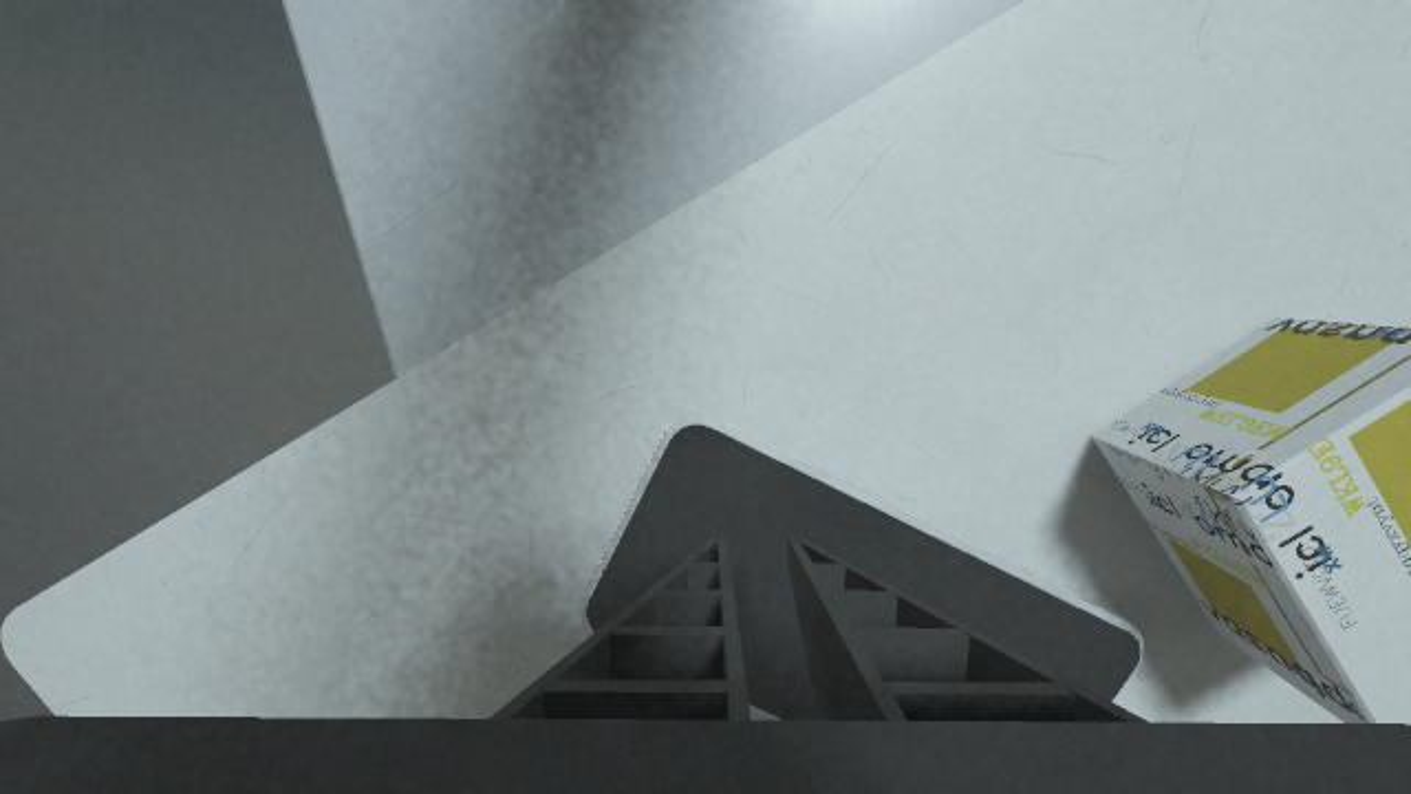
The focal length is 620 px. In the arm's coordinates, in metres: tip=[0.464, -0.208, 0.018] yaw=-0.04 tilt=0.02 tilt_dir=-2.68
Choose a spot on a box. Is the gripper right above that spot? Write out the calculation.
Box: at (1290, 503)
Going straight down, the gripper lands at: (746, 473)
Gap right in the image ≈ 0.107 m
Gap up in the image ≈ 0.009 m (measured parallel to the ground, though from here the point appears below the landing spot)
Image right, in the arm's axes = (cos(yaw), sin(yaw)) = (cos(-0.04), sin(-0.04)) = (0.999, -0.040)
Image up, in the arm's axes = (-sin(yaw), cos(yaw)) = (0.040, 0.999)
Move = gap right * image right + gap up * image up = 0.107 * (0.999, -0.040) + 0.009 * (0.040, 0.999) = (0.107, 0.005) m
New position = tip + move = (0.464, -0.208) + (0.107, 0.005) = (0.571, -0.203) m
Distance to move = sqrt(0.107^2 + 0.005^2) = 0.107 m
Lined up (within 0.02 m)? 0.107 >= 0.02, so no
